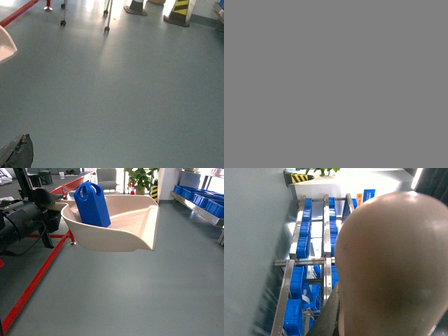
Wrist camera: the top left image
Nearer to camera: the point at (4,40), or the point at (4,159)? the point at (4,159)
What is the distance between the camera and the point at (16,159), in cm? about 8.6 cm
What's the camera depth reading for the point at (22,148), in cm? about 9.2 cm
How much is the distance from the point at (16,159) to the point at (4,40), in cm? about 26.6 cm
